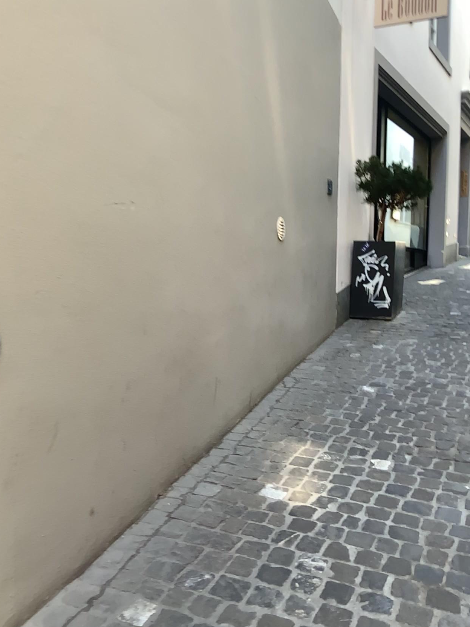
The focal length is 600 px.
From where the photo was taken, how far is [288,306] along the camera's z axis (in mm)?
4131

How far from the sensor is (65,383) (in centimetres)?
190

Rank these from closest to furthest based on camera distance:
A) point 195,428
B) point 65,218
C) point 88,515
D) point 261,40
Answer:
point 65,218, point 88,515, point 195,428, point 261,40

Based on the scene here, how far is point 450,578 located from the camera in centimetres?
191

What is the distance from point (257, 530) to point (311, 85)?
355 cm

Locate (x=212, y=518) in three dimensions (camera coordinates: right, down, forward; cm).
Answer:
(-9, 78, 231)

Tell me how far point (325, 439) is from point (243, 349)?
69cm

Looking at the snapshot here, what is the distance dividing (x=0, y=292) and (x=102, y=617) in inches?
38.9

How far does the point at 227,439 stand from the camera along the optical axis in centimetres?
308

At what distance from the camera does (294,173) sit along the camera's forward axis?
4.26 meters

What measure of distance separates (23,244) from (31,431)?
54cm

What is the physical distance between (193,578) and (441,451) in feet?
4.63

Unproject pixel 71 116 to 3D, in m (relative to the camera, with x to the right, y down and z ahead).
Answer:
(-0.51, -0.61, 1.87)

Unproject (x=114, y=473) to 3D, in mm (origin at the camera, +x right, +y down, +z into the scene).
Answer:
(-440, 580, 2184)

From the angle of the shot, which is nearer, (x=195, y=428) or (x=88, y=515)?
(x=88, y=515)

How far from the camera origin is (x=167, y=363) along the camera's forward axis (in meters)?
2.55

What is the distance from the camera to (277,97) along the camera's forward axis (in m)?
3.74

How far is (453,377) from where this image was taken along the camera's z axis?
12.7ft

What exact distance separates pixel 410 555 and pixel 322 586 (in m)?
0.35

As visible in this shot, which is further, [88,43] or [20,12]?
[88,43]

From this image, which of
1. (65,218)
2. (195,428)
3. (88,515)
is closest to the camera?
(65,218)

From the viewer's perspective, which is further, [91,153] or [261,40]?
[261,40]

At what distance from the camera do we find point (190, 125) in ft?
8.69
